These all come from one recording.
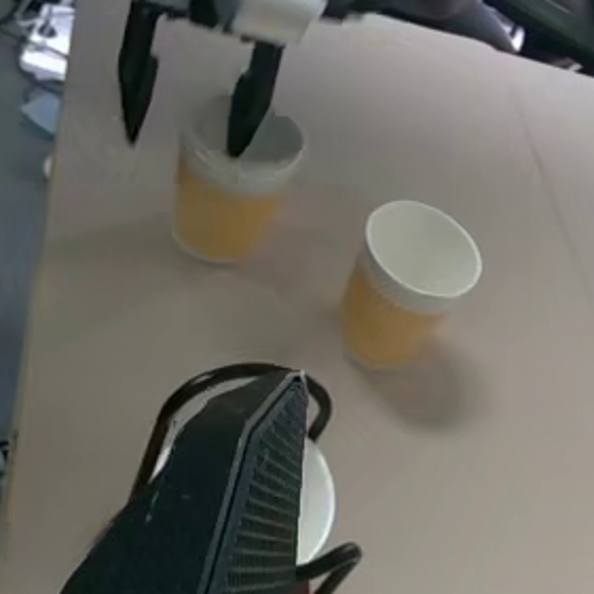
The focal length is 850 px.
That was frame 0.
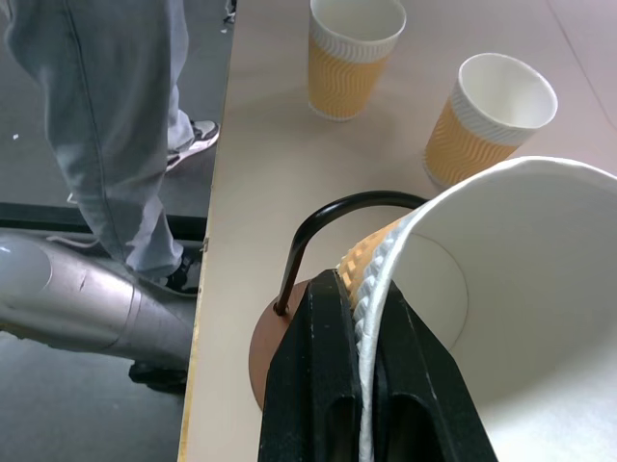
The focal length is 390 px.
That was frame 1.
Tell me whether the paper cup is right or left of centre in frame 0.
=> Right
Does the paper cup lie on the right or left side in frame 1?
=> Right
